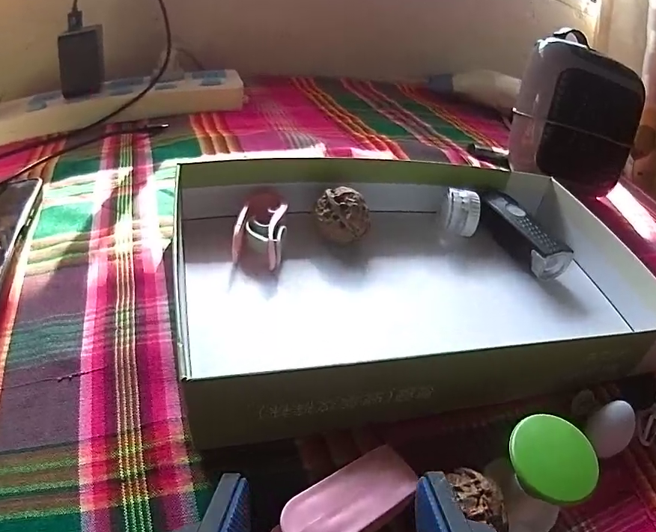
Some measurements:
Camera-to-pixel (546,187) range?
About 0.291 m.
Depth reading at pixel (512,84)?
About 0.511 m.
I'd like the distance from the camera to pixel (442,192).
About 0.274 m.
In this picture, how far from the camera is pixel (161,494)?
About 0.124 m.
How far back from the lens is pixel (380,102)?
About 0.493 m.
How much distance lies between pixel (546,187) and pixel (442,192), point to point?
About 0.082 m.
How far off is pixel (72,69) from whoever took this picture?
About 0.351 m.
